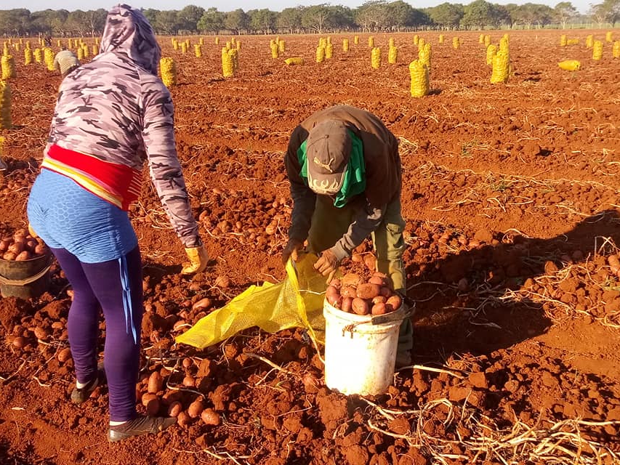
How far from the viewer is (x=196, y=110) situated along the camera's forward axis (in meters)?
11.8

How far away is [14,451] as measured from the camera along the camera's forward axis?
2.66 meters

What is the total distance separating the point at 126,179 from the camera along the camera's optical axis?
228cm

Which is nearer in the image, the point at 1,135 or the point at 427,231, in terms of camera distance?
the point at 427,231

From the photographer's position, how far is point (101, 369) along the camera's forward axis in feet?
10.1

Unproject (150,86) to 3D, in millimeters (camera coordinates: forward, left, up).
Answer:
(2198, 605, 560)

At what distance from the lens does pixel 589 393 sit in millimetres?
2675

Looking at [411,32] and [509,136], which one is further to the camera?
[411,32]

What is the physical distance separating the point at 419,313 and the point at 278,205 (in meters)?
2.33

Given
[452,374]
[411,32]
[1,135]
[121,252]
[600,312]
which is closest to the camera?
[121,252]

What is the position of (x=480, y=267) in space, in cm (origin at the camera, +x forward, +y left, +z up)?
(408, -130, -27)

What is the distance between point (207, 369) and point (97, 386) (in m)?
0.55

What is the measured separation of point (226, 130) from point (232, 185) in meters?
3.25

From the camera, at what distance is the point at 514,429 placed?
240cm

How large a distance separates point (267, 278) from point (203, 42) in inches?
1814

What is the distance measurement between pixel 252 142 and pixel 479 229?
4715 millimetres

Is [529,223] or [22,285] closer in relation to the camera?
[22,285]

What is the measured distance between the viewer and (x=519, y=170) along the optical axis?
6.38 meters

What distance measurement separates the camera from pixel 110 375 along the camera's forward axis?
2.45 meters

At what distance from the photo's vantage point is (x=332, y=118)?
2.60m

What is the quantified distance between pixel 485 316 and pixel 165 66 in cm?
1537

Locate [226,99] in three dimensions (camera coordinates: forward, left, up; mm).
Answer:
(13282, 1940, 3146)

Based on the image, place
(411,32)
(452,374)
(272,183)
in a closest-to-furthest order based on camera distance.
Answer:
1. (452,374)
2. (272,183)
3. (411,32)
